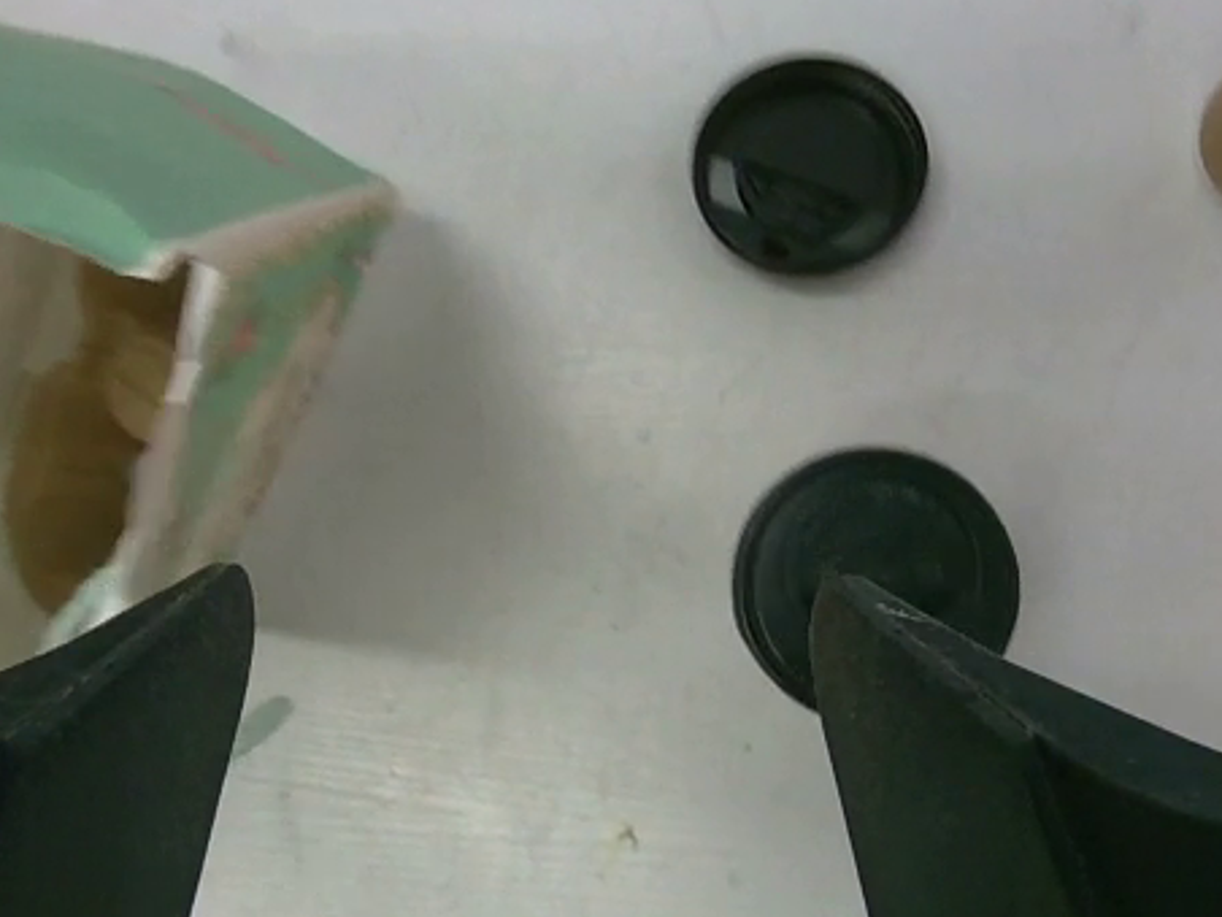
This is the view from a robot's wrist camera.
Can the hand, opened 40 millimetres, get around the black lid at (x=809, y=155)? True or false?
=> false
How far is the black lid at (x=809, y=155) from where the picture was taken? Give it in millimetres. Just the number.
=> 431
